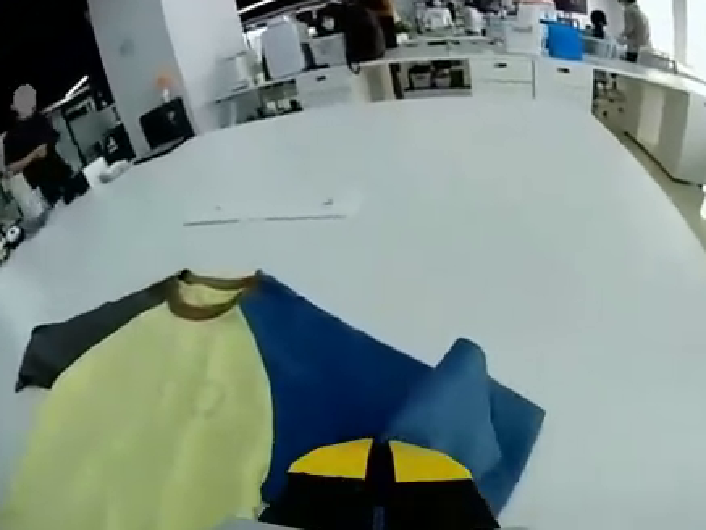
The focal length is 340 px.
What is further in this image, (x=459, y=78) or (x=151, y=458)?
(x=459, y=78)

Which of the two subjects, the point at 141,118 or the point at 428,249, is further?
the point at 141,118

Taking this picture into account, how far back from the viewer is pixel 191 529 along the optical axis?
5.91 inches

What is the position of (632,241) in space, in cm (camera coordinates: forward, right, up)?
(27.2, 29.4, 2.9)

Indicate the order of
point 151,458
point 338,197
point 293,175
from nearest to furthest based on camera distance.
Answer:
point 151,458
point 338,197
point 293,175

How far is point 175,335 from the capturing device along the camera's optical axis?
0.297 metres

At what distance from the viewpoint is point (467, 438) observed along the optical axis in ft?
0.449

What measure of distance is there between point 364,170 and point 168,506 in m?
0.483

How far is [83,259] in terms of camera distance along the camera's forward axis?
0.545m

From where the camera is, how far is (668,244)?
0.836ft

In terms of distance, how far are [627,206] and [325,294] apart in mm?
378

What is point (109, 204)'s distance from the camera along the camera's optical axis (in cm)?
78.9

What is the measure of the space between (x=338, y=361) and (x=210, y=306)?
0.524ft

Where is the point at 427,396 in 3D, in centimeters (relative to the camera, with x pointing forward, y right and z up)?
(13.2, 3.0, -5.5)

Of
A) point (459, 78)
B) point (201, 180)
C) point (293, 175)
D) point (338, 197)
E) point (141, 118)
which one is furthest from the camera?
point (459, 78)

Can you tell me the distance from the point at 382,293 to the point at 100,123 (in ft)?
14.258

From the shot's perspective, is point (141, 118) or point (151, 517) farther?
point (141, 118)

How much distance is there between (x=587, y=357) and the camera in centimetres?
19.6

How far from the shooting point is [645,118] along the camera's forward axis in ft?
6.244

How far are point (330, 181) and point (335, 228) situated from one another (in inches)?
5.22

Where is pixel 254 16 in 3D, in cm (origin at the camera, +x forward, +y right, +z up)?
(461.5, -177.8, 431.6)

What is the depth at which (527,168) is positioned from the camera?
425mm

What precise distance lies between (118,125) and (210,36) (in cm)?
136.5
